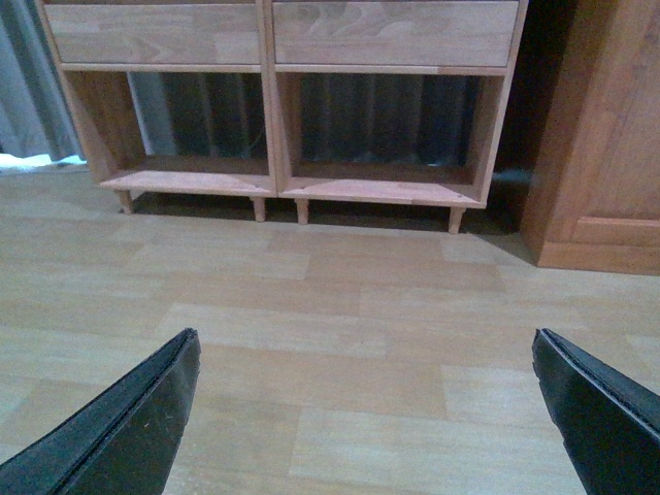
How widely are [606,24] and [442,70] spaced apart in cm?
34.1

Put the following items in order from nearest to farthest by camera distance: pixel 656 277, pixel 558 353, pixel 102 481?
pixel 102 481 → pixel 558 353 → pixel 656 277

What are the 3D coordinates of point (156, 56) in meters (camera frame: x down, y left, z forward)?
(-0.500, 0.443, 1.039)

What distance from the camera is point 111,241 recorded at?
114.7 cm

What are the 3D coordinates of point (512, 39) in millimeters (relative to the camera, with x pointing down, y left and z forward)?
(-485, -416, 928)

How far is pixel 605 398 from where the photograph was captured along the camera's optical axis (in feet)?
0.253

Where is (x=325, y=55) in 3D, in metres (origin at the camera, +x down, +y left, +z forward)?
(-0.478, 0.011, 0.992)

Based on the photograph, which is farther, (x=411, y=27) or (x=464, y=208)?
(x=464, y=208)

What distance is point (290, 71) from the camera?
1.036 meters

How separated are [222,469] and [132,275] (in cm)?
58.7

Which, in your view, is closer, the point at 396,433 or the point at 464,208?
the point at 396,433

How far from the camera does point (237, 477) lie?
23.51 inches

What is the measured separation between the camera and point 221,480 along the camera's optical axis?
596 millimetres

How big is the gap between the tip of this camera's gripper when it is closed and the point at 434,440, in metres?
0.636

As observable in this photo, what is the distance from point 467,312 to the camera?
0.912m

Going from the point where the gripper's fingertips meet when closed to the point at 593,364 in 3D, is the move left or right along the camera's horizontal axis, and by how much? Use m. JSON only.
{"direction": "right", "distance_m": 0.047}

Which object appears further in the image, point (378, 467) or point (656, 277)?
point (656, 277)

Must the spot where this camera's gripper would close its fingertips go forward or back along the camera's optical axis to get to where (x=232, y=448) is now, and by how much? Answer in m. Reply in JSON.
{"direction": "forward", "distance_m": 0.537}

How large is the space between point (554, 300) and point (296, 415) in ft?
2.123

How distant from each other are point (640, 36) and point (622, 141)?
8.28 inches

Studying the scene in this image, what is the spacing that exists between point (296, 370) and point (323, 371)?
5.1 cm

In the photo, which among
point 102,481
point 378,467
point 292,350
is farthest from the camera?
point 292,350

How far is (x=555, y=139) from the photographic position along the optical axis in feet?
3.261

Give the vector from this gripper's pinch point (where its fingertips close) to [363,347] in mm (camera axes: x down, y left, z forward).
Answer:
(169, -60, 728)

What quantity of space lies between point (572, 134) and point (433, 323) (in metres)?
0.537

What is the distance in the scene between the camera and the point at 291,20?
0.962 m

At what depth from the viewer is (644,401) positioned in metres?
0.073
